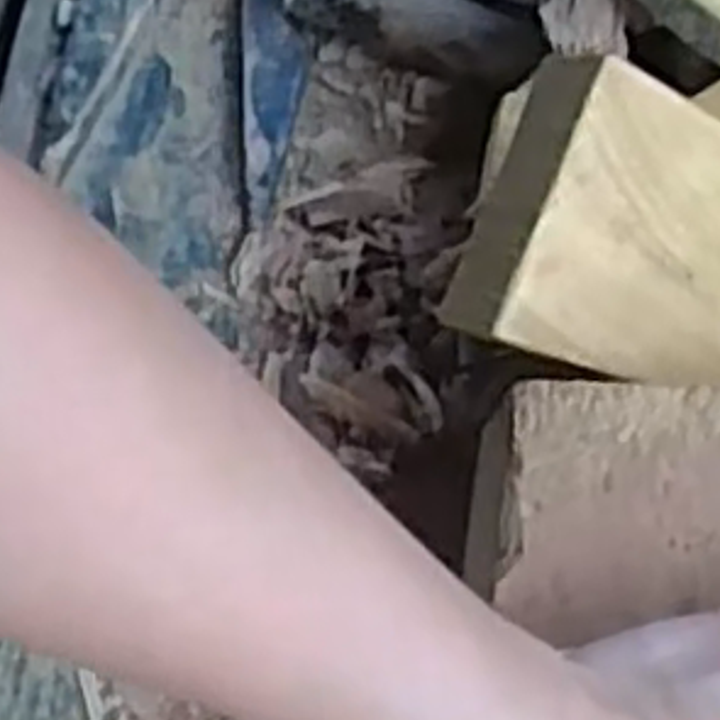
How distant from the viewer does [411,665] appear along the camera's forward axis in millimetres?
285

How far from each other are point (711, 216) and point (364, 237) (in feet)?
0.52

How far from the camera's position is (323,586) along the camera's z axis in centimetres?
27.0

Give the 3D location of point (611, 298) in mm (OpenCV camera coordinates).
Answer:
(80, -19, 466)

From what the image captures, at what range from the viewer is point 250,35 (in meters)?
0.62

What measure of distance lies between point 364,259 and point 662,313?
0.15 meters

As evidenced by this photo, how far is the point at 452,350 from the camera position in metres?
0.57

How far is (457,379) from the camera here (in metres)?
0.57

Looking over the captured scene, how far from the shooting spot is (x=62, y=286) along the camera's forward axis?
0.741 feet

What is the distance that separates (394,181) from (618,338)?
0.17m

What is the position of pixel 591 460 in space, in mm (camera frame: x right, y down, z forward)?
(65, 28, 415)

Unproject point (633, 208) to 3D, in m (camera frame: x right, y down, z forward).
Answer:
(0.087, -0.048, 0.468)

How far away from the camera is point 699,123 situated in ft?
1.55

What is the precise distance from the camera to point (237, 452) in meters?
0.25

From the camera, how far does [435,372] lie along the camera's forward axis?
1.888 feet
